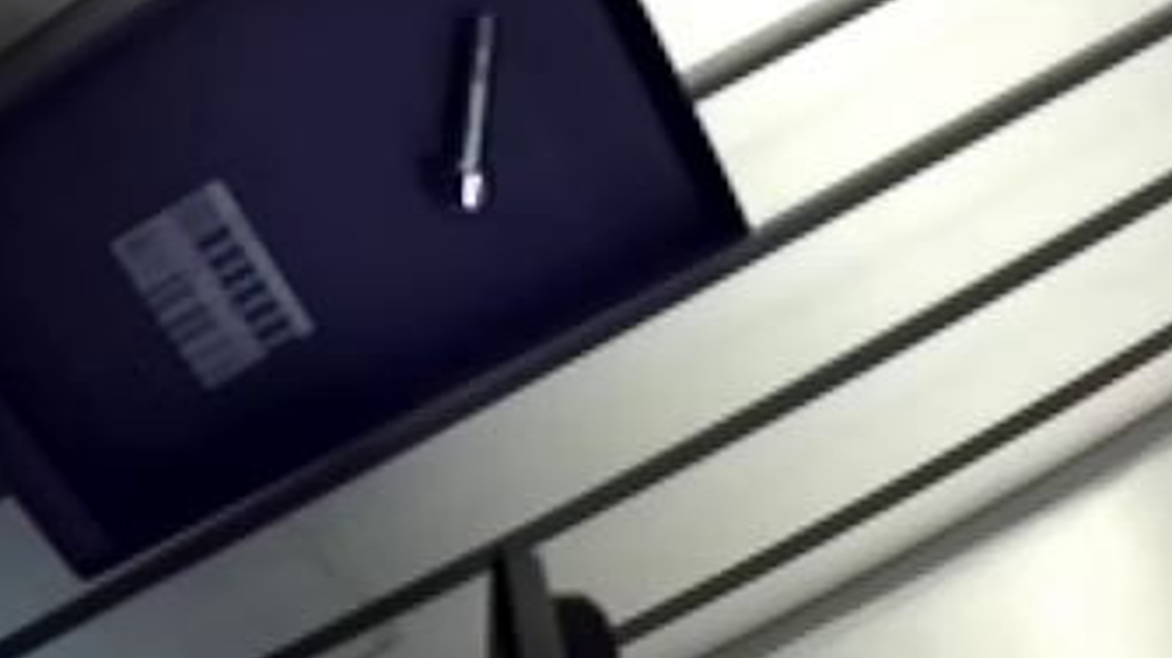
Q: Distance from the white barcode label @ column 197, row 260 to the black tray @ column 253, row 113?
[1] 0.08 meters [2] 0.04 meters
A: 2
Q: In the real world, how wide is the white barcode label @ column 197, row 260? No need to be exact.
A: 0.04 meters
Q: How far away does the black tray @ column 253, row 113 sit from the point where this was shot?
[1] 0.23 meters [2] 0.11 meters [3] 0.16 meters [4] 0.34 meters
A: 4
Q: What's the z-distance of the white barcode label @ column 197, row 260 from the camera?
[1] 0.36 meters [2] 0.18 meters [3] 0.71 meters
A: 1
